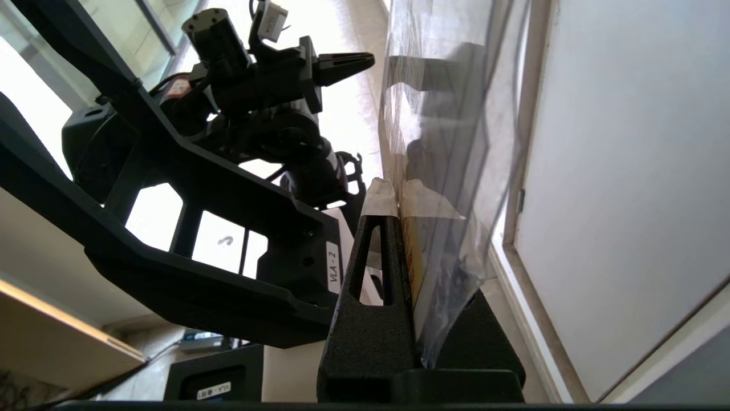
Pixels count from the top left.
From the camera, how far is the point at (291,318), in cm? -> Maybe 20.7cm.
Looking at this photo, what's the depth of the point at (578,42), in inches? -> 25.5in.
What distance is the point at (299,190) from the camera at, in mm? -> Approximately 603mm.
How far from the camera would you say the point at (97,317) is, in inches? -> Close to 55.2in.
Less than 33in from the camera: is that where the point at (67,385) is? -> No.
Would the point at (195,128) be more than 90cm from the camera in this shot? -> No.
